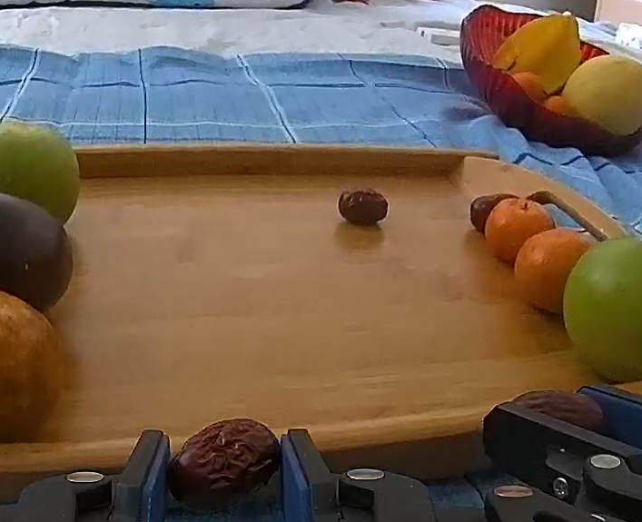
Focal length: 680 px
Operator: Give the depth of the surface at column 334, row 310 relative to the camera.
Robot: I'd estimate 11.3 inches.
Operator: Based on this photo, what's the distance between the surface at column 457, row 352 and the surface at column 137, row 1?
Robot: That's roughly 39.8 inches.
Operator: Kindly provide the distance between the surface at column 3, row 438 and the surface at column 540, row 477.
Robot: My estimate is 5.8 inches.
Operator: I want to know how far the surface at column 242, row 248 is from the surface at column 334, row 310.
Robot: Approximately 2.5 inches.
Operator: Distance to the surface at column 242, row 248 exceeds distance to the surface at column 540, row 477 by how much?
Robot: Roughly 6.3 inches farther from the camera.
